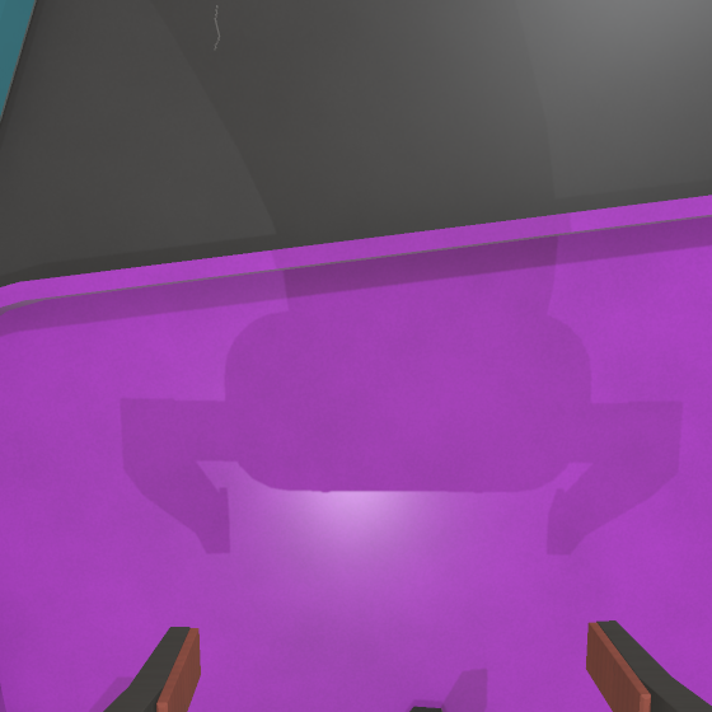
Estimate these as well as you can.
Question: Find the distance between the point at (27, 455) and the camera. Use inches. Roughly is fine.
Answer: 6 in

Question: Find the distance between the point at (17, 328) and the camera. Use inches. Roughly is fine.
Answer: 6 in

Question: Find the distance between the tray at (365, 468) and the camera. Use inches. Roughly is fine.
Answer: 6 in

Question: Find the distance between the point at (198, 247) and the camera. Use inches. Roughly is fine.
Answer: 6 in

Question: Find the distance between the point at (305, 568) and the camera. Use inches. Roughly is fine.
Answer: 6 in

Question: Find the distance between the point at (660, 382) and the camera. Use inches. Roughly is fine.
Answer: 6 in

